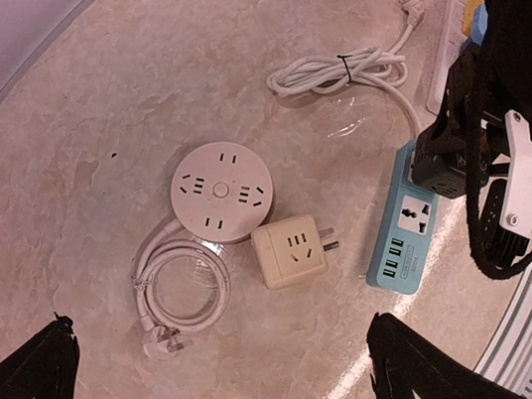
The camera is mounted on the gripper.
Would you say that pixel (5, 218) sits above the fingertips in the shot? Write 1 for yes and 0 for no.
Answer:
1
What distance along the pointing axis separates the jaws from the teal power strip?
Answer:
7.3 inches
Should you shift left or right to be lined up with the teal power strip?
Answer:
right
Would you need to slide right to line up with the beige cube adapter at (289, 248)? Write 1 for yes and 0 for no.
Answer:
1
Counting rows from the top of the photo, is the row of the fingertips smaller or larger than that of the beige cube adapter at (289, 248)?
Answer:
larger
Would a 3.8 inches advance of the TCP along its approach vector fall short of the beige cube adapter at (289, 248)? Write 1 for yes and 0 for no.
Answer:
1
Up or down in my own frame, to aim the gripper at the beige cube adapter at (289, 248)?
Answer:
down
